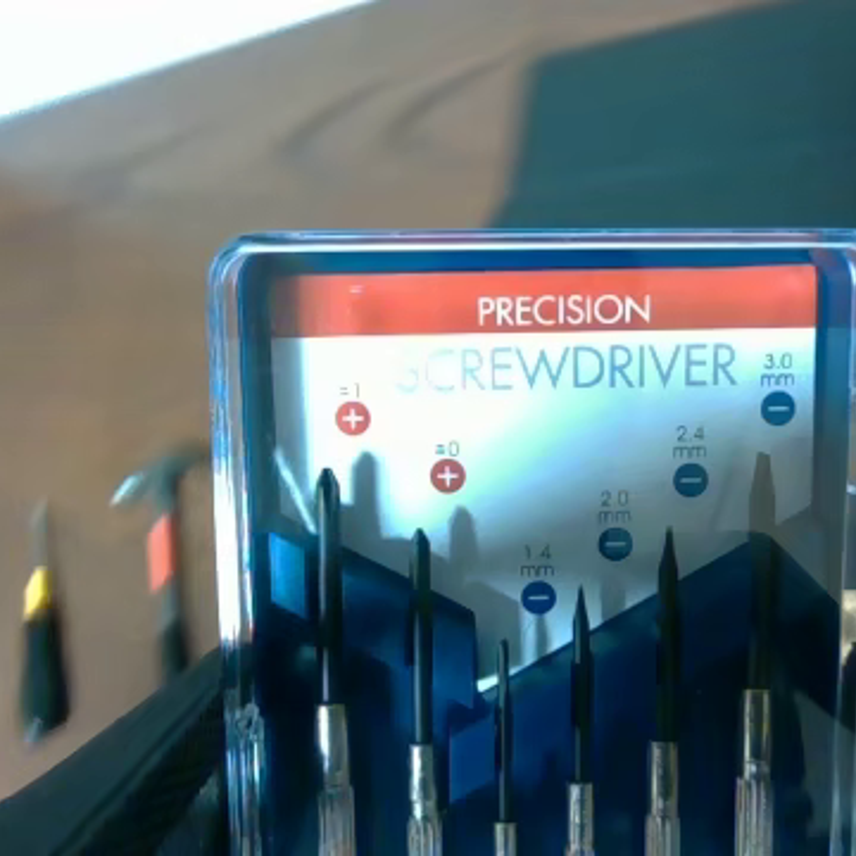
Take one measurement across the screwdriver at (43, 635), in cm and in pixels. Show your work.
Real size ≈ 15.5 cm
Opposite edges: (43, 500), (43, 735)
Apparent size = 735 - 500 = 235 px
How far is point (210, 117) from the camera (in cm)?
52.8
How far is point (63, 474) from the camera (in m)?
0.518
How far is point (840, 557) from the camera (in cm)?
7.8
